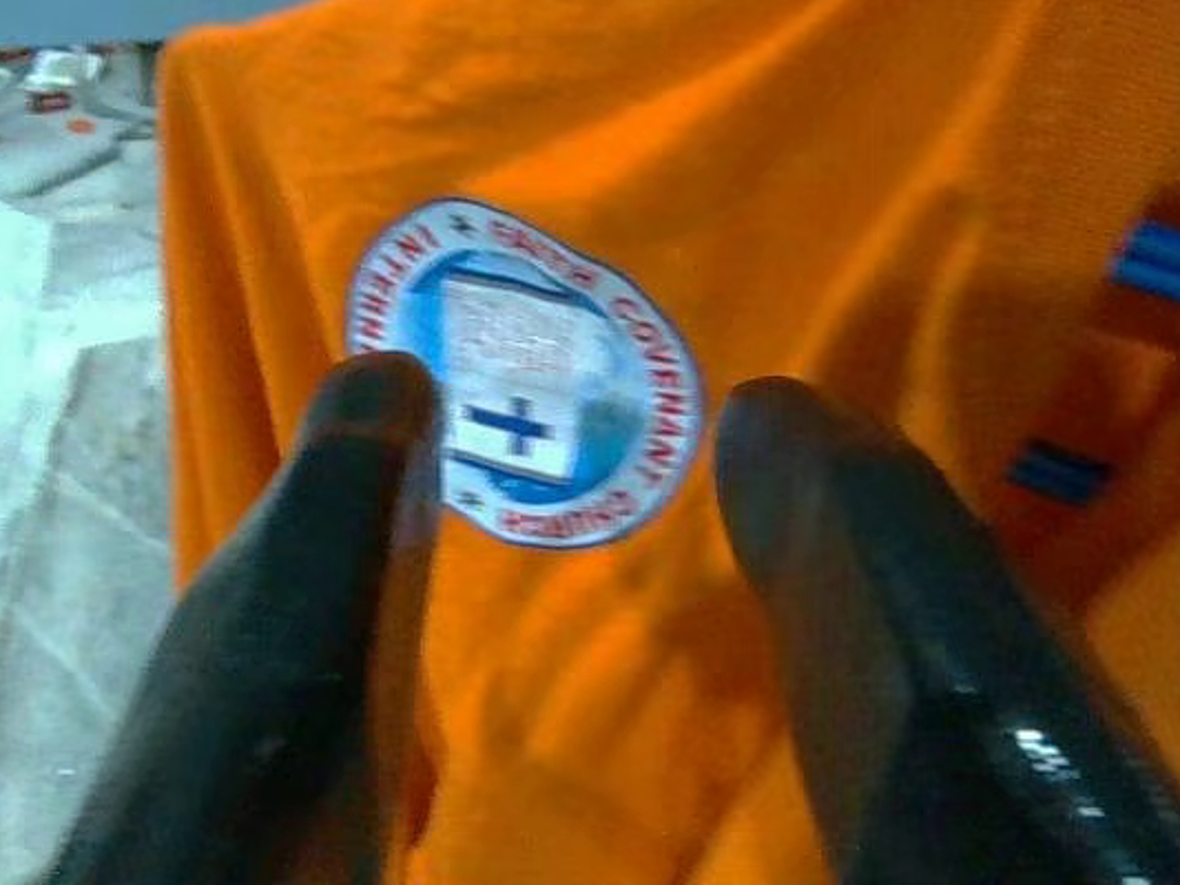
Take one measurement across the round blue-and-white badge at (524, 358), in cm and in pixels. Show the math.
Physical span ≈ 8.2 cm
Opposite edges: (430, 204), (630, 531)
Span in pixels = √((630 - 430)² + (531 - 204)²) = 383 px
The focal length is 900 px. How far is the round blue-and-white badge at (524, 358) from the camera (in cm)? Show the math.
Depth = focal length × physical span / span in pixels = 900 × 8.2 / 383 = 19.3 cm
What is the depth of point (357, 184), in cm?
19.5
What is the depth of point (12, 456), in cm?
106.7
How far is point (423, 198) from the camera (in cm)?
18.9
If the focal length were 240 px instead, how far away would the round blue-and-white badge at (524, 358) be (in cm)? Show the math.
Depth = focal length × physical span / span in pixels = 240 × 8.2 / 383 = 5.1 cm
